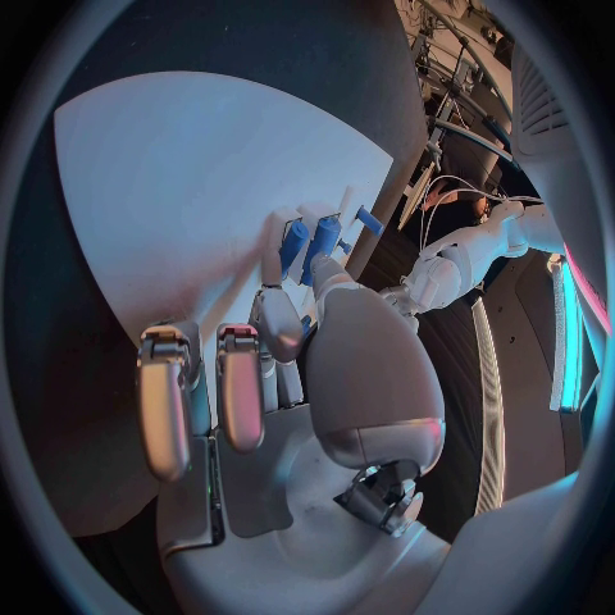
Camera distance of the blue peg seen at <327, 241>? 14.8 cm.
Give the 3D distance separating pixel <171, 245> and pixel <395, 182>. 49.0 cm.
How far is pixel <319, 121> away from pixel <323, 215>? 6.4 cm.
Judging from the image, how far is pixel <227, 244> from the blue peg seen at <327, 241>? 8.5 cm.
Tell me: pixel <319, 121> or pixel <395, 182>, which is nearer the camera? Pixel <319, 121>.
